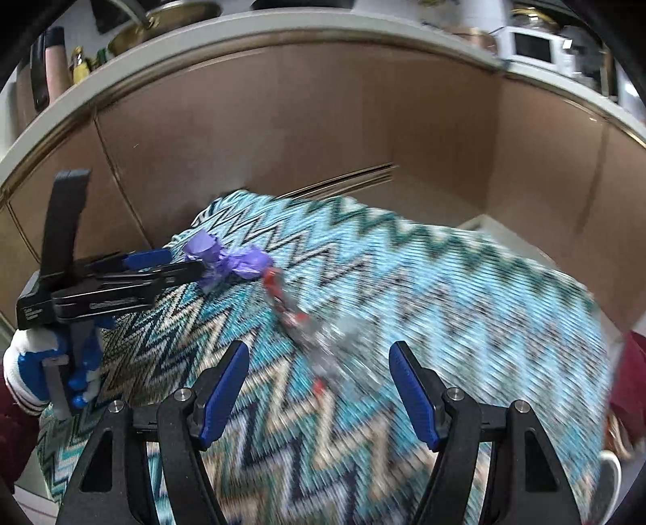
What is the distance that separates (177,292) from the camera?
0.27 m

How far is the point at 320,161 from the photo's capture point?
1.542 feet

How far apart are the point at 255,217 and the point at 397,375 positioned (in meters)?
0.31

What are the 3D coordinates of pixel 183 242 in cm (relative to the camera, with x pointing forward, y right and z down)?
(33.7, -20.6, -5.9)

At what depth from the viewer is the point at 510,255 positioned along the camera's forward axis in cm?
22.5

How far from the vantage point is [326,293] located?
23.6 cm

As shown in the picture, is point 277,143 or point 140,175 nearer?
point 140,175

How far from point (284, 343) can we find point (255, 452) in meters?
0.09

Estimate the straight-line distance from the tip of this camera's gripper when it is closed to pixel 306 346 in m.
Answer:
0.07

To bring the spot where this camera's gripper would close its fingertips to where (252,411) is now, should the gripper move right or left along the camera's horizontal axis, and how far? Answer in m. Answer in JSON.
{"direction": "left", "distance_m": 0.051}

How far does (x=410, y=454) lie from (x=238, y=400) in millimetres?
132

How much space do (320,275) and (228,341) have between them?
111mm

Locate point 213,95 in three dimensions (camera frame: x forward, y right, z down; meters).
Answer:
(0.293, -0.170, -0.301)

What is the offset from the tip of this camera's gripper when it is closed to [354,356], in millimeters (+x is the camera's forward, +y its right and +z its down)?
(57, 26, 23)

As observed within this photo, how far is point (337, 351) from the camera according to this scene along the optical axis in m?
0.19

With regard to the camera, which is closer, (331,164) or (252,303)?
(252,303)

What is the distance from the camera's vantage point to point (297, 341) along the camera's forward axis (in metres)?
0.20

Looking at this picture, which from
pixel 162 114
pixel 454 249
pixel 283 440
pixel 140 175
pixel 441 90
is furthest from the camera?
pixel 441 90

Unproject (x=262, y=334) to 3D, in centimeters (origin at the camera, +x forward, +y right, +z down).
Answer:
(21.2, -5.0, 4.7)

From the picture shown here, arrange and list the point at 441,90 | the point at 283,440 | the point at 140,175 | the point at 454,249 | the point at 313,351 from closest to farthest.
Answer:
the point at 283,440 → the point at 313,351 → the point at 454,249 → the point at 140,175 → the point at 441,90

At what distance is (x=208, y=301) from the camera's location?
248mm

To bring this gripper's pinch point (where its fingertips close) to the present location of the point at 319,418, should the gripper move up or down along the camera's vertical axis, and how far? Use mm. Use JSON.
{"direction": "down", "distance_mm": 60}

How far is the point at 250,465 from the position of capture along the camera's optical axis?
134 mm

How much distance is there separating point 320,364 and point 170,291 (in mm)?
209

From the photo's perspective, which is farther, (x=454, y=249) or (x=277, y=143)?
(x=277, y=143)

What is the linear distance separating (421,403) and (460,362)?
0.401 feet

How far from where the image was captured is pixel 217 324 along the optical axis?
0.23m
